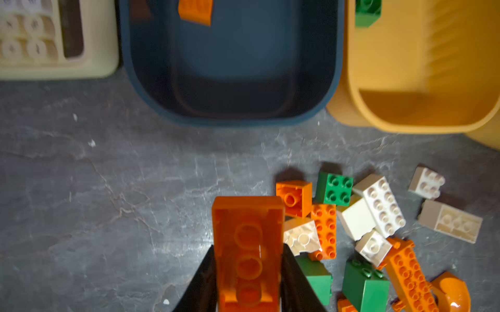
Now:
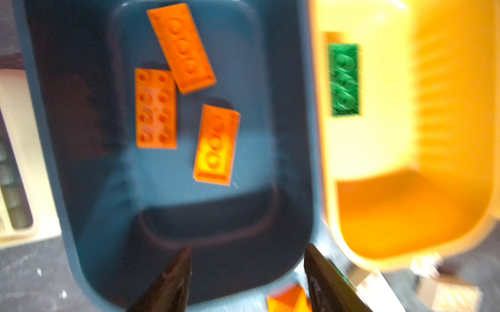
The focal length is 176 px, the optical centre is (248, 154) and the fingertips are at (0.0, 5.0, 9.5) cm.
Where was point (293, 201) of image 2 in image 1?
[313, 71]
